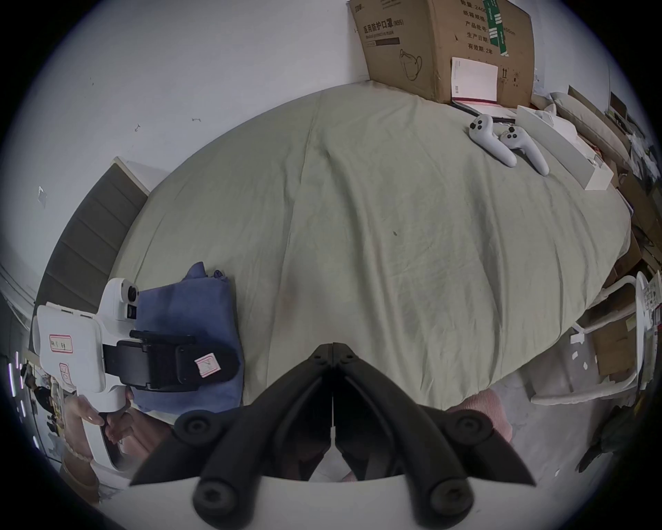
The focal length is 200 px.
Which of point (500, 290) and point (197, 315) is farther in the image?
point (197, 315)

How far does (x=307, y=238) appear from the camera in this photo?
231 mm

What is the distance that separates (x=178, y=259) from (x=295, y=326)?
29.5 cm

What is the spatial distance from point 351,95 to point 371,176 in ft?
1.867

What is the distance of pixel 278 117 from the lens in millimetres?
593

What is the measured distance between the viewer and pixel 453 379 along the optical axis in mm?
122

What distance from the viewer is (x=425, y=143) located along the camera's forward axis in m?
0.278

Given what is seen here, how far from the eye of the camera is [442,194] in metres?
0.213

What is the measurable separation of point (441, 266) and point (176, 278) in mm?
394

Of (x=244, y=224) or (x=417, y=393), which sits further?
(x=244, y=224)

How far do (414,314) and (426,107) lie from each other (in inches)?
21.08

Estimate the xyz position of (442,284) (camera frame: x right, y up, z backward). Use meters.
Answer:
(0.103, -0.017, -0.163)

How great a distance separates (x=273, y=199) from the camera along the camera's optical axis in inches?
11.51

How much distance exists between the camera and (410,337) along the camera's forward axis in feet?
0.488

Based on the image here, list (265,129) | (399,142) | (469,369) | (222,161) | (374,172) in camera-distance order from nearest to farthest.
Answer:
(469,369), (374,172), (399,142), (222,161), (265,129)

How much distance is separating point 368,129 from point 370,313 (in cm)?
37.4

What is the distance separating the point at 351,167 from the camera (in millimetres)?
281

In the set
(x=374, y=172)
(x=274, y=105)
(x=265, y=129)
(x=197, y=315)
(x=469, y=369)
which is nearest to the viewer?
(x=469, y=369)

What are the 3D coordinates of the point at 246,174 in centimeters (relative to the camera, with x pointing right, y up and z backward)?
(-18.8, 20.2, -38.0)

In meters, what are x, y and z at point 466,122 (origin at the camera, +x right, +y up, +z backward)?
(0.316, 0.332, -0.301)

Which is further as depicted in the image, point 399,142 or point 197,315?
point 399,142

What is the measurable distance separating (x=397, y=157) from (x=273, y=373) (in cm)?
33.6

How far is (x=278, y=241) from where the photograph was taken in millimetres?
243
